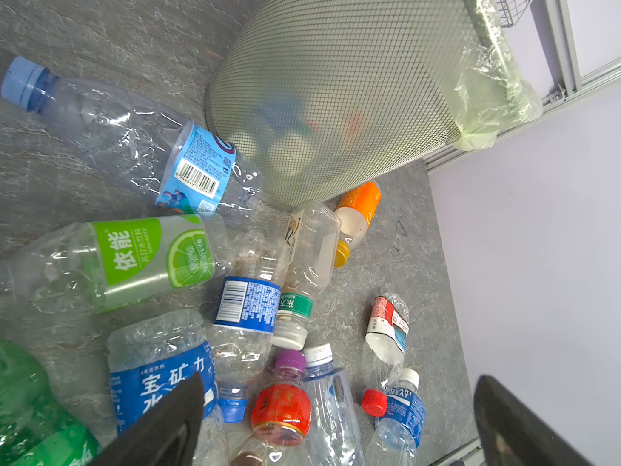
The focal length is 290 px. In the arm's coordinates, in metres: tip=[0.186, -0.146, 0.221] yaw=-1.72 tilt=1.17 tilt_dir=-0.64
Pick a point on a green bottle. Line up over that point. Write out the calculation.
Green bottle: pixel (1, 439)
Spot straight below the gripper: (123, 397)
Gap right in the image ≈ -0.061 m
Gap up in the image ≈ -0.015 m
Image right, in the arm's axes = (cos(yaw), sin(yaw)) = (cos(-1.72), sin(-1.72)) = (-0.149, -0.989)
Image up, in the arm's axes = (-sin(yaw), cos(yaw)) = (0.989, -0.149)
Move = gap right * image right + gap up * image up = -0.061 * (-0.149, -0.989) + (-0.015) * (0.989, -0.149) = (-0.006, 0.063) m
New position = tip + move = (0.186, -0.146) + (-0.006, 0.063) = (0.180, -0.083) m
Length of the move = sqrt((-0.006)^2 + 0.063^2) = 0.063 m
Lined up before moving (within 0.02 m)? 0.063 >= 0.02, so no
